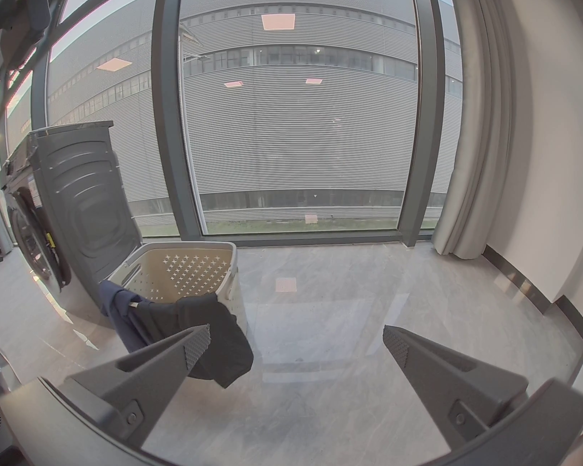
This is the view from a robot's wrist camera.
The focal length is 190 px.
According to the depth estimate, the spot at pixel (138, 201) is 109.2 cm from the camera.
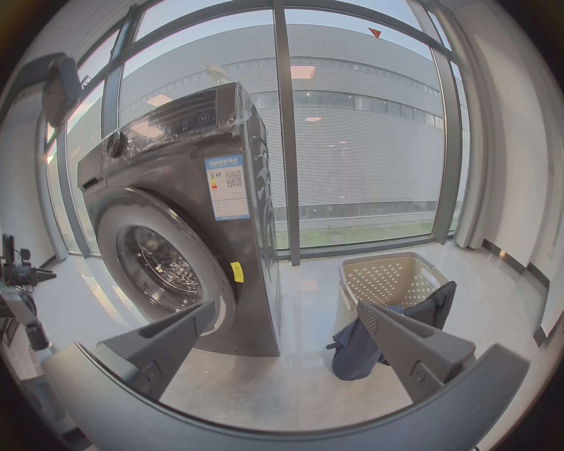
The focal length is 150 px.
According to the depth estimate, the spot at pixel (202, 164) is 23.0 cm from the camera.
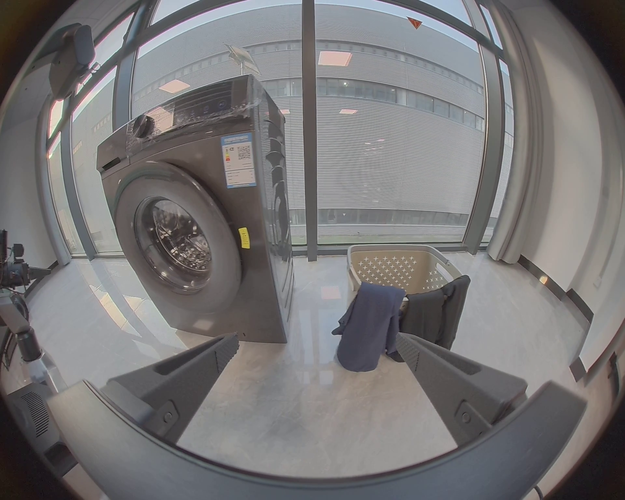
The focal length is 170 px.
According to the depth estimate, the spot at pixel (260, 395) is 45.0 cm from the camera.
